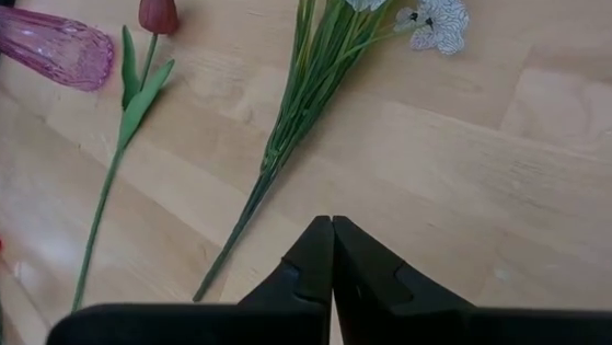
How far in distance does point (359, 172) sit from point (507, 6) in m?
0.117

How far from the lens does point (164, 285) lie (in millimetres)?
292

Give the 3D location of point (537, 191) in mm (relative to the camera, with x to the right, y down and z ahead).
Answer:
(109, 9, 168)

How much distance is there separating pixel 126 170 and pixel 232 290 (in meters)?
0.169

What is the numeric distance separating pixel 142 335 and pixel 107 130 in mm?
379

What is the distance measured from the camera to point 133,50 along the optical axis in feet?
1.074

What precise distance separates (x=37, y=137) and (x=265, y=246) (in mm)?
379

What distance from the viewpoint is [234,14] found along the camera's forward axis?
281mm

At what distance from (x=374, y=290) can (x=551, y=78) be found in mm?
163

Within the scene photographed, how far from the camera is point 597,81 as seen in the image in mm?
160

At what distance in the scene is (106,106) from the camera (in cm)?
36.3

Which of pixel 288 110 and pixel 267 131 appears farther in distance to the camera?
pixel 267 131

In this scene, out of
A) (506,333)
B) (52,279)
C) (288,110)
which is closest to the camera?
(506,333)

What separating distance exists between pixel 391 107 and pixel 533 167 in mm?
79

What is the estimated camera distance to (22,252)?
0.426 meters

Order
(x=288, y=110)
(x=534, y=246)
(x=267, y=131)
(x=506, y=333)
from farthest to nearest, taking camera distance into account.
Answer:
(x=267, y=131)
(x=288, y=110)
(x=534, y=246)
(x=506, y=333)

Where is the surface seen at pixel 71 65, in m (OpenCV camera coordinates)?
(-0.232, -0.106, 0.340)

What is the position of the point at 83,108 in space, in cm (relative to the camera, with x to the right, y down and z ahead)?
(-24.9, -7.1, 38.7)

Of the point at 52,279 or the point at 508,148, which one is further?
the point at 52,279

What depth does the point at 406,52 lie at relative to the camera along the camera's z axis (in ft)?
0.681

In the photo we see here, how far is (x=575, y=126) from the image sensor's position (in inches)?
6.40

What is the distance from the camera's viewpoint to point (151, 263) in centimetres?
30.3

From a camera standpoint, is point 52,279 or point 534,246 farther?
point 52,279
